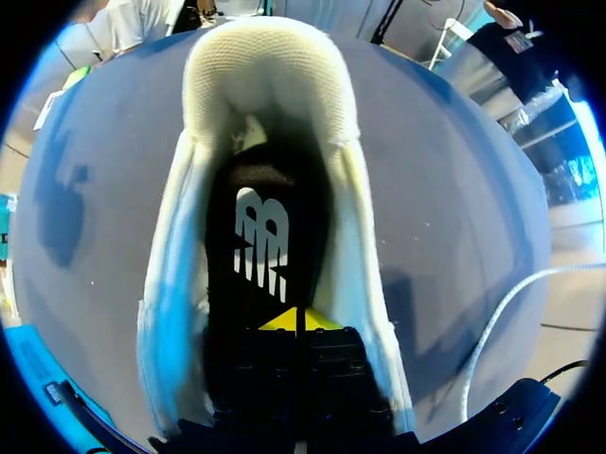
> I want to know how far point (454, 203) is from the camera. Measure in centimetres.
16.5 centimetres
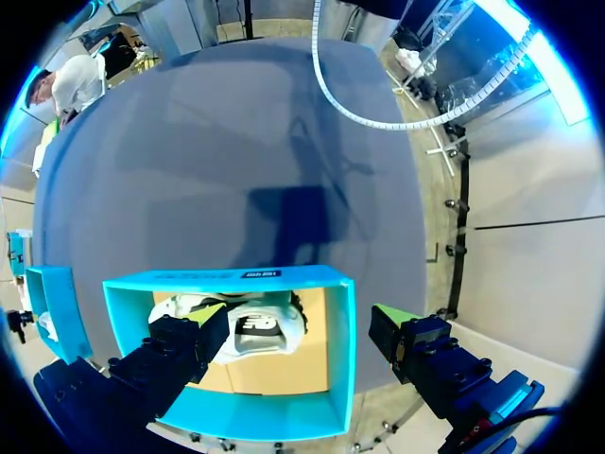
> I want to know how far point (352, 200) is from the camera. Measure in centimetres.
37.0 centimetres
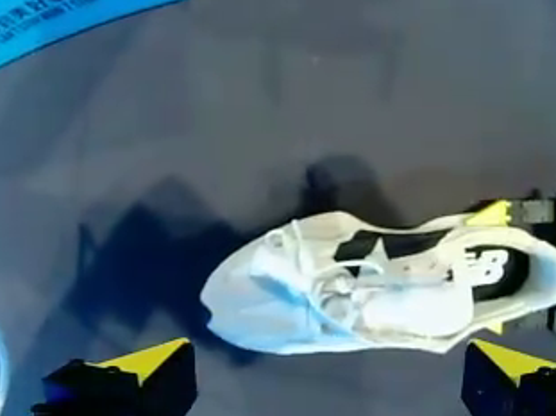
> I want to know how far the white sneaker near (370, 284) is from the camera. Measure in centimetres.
24.4 centimetres
